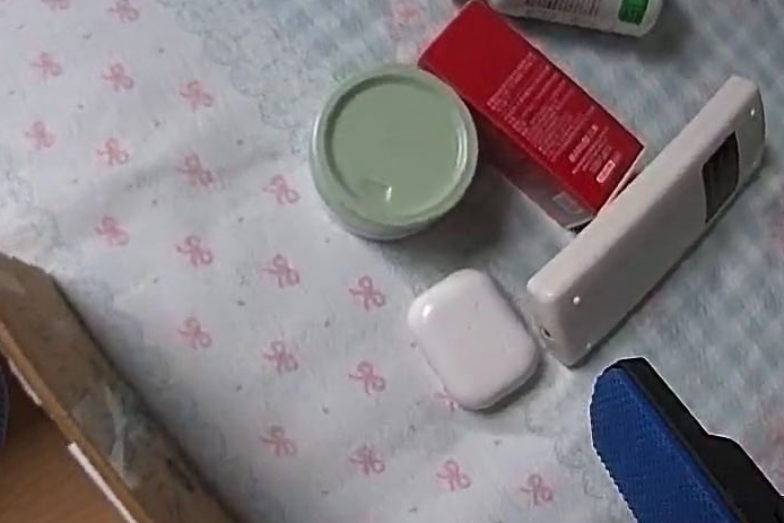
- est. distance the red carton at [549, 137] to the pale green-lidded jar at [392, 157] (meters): 0.070
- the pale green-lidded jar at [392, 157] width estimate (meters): 0.073
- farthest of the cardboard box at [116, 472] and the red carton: red carton
